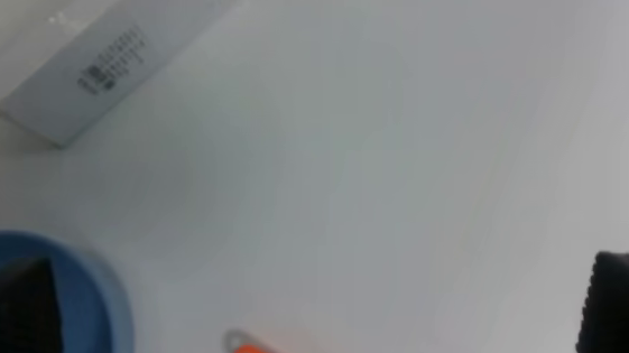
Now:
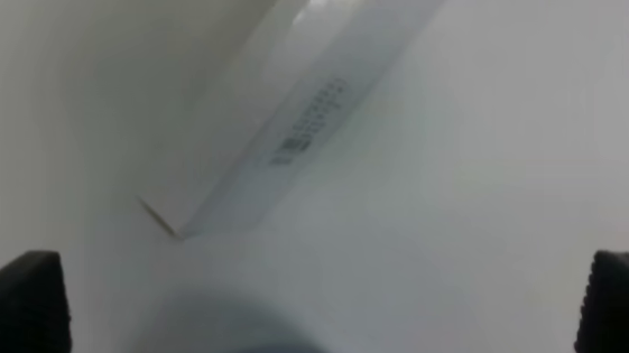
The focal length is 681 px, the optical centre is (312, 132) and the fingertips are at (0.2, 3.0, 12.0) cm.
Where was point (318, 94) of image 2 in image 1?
[122, 36]
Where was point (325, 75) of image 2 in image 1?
[127, 20]
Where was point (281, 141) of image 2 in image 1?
[88, 65]
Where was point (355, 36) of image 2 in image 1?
out of view
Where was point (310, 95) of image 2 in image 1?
[114, 33]
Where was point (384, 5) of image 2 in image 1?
out of view
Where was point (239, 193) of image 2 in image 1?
[52, 97]
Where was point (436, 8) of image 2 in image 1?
[223, 8]
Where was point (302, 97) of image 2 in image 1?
[107, 31]
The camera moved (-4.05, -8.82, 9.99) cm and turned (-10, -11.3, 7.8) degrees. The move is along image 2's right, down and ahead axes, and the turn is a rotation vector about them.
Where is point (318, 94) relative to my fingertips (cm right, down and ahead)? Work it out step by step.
Same point in image 1: (122, 36)
Lens distortion: small
Without the rotation = (122, 36) rotated by (10, 11.3, -7.8) degrees = (237, -65)
Disparity in y = -65 - 94 = -159 px
Pixels from centre = -65 - 132 = -197 px
Depth = (focal length * move down - pixels from centre * move ahead) / disparity = (681 * (-8.82) - (-197) * 9.99) / (-159) = (-6006.42 - (-1968.03)) / (-159) = -4038.39 / (-159) = 25.4 cm
Right of the camera = (x - centre x) * depth / focal length = (318 - 312) * 25.4 / 681 = 0.2 cm
Down from the camera = (y - centre y) * depth / focal length = (94 - 132) * 25.4 / 681 = -1.4 cm
From the fingertips = (right, down, depth) - fingertips = (0.2, -1.4, 25.4) - (0.2, 3.0, 12.0) = (0.0, -4.4, 13.4) cm
If I closed now, would that point be between the fingertips? no
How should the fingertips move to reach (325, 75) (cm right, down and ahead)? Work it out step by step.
Same point in image 1: (127, 20)
Lens distortion: small
Without the rotation = (127, 20) rotated by (10, 11.3, -7.8) degrees = (239, -83)
Disparity in y = -83 - 75 = -158 px
Pixels from centre = -83 - 132 = -215 px
Depth = (focal length * move down - pixels from centre * move ahead) / disparity = (681 * (-8.82) - (-215) * 9.99) / (-158) = (-6006.42 - (-2147.85)) / (-158) = -3858.57 / (-158) = 24.4 cm
Right of the camera = (x - centre x) * depth / focal length = (325 - 312) * 24.4 / 681 = 0.5 cm
Down from the camera = (y - centre y) * depth / focal length = (75 - 132) * 24.4 / 681 = -2.0 cm
From the fingertips = (right, down, depth) - fingertips = (0.5, -2.0, 24.4) - (0.2, 3.0, 12.0) = (0.3, -5.0, 12.4) cm
If I closed now, would that point be between the fingertips? no
